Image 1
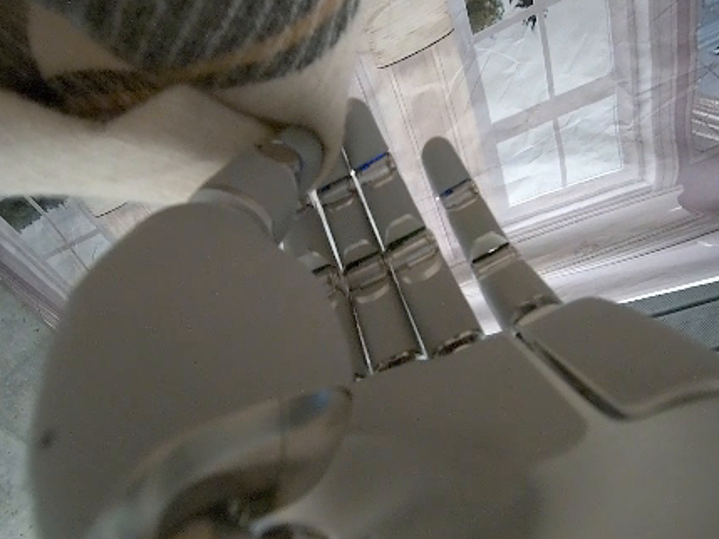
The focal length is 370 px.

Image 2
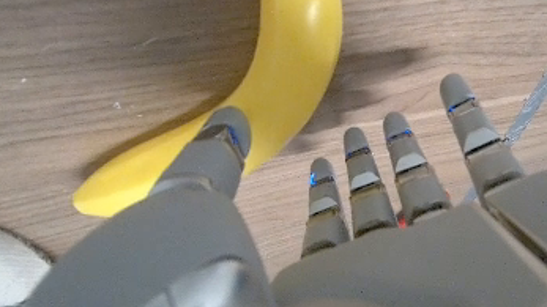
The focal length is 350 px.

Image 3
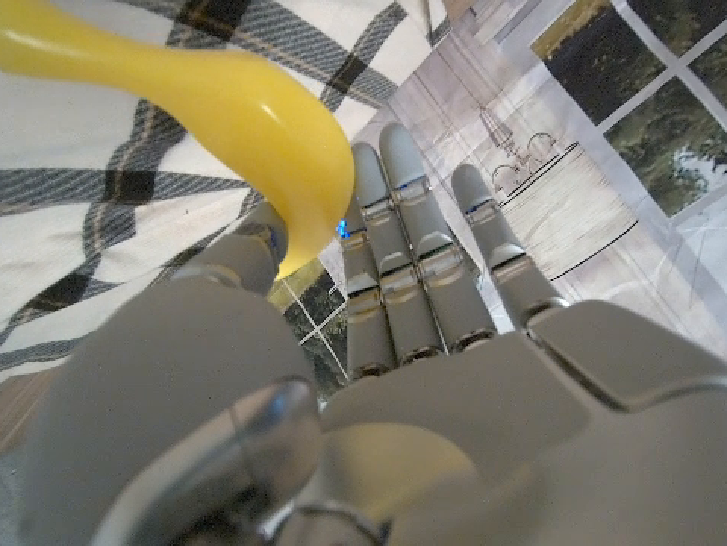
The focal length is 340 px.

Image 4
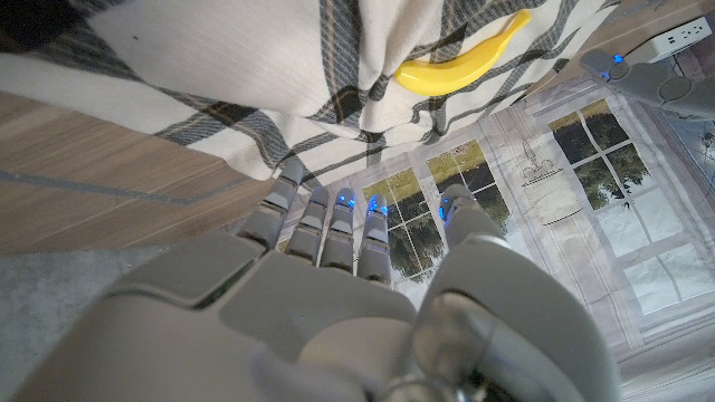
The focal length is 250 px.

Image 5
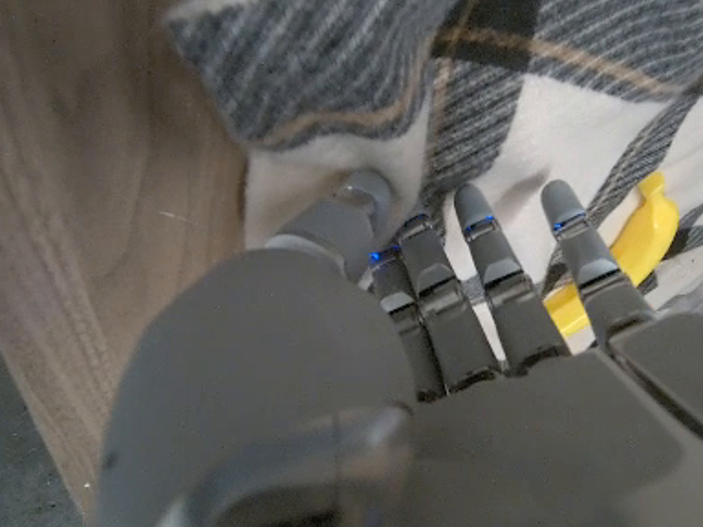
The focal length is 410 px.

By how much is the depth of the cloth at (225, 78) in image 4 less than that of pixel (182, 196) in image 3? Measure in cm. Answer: 16.7
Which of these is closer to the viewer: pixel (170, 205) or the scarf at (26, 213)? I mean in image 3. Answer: scarf at (26, 213)
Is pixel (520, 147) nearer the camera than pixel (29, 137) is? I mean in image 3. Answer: No.
